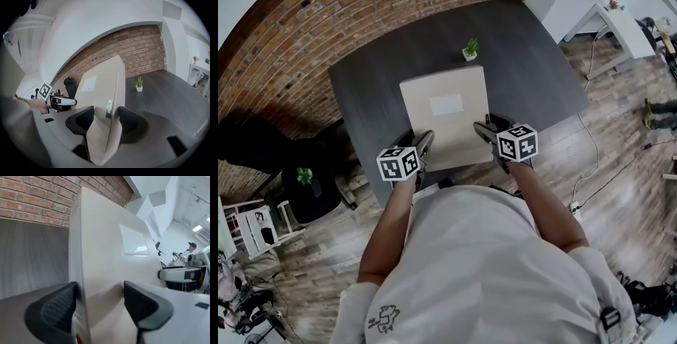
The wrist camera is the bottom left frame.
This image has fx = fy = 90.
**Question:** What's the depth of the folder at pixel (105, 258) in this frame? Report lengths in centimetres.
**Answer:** 10.0cm

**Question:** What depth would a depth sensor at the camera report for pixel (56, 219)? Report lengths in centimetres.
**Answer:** 56.1cm

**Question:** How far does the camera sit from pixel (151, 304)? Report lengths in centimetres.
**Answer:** 5.6cm

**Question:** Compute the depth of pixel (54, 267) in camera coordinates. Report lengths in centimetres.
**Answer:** 33.7cm

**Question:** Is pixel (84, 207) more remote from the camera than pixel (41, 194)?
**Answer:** No

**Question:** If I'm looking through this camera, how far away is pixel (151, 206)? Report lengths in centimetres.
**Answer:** 105.2cm

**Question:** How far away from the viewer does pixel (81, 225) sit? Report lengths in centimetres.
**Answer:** 9.0cm

